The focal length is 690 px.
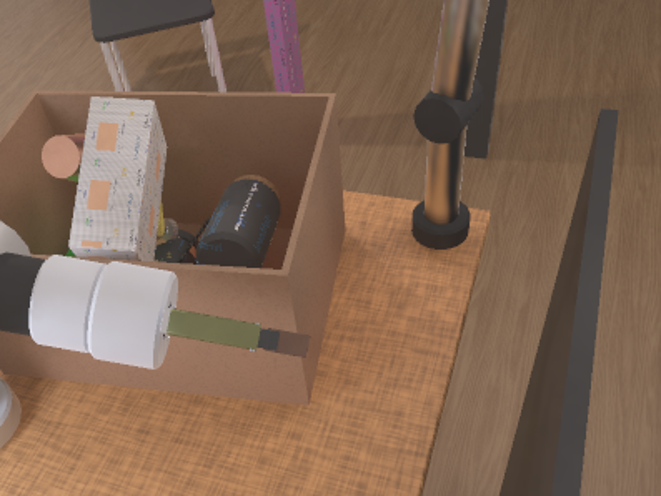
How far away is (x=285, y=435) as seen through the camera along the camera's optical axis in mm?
766

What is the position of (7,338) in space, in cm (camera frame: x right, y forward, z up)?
(-38.3, 79.3, -10.7)

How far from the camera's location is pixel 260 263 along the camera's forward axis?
794mm

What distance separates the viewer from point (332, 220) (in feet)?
2.883

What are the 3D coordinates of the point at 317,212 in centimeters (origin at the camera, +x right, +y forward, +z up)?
(-1.6, 77.2, 3.8)

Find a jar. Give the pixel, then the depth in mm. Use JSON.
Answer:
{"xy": [242, 225], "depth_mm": 793}

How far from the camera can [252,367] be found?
2.476ft

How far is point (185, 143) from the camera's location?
929 millimetres

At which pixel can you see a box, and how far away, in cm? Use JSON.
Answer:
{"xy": [119, 182], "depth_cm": 69.4}

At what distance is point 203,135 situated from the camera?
91.4 cm

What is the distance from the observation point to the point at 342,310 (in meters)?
0.894

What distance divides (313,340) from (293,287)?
5.74 inches

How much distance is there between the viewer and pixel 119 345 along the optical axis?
1.715ft
